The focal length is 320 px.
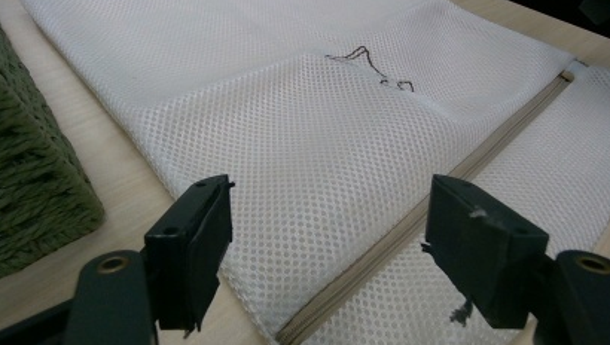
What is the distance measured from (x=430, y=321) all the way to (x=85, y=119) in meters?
0.24

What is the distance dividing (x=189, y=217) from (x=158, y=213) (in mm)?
115

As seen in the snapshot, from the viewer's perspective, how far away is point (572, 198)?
205mm

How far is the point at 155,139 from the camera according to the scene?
0.20m

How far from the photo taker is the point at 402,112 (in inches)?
9.33

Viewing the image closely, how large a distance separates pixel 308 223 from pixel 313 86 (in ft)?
0.41

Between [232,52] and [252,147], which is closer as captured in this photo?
[252,147]

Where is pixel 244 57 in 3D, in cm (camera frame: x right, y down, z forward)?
(-5.4, -10.3, 28.6)

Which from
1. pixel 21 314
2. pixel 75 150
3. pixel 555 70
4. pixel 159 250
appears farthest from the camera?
pixel 555 70

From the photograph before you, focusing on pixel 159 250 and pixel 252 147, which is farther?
pixel 252 147

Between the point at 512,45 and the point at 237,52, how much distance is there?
27.9cm

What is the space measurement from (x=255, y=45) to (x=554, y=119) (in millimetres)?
263

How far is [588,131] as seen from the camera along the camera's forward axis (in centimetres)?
25.4

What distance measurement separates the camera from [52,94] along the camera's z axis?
0.752 feet

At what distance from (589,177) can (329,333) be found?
0.21 metres

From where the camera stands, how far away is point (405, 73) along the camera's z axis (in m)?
0.29

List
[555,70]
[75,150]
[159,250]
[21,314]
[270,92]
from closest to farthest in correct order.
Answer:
1. [159,250]
2. [21,314]
3. [75,150]
4. [270,92]
5. [555,70]

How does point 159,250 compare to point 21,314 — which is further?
point 21,314

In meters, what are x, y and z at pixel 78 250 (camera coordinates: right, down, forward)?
(-0.111, 0.038, 0.155)

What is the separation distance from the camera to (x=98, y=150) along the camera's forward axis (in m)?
0.20

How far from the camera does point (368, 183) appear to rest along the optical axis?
0.20 m

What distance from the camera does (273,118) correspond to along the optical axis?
23.0 centimetres

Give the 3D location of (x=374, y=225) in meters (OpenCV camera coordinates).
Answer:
(0.038, 0.029, 0.180)
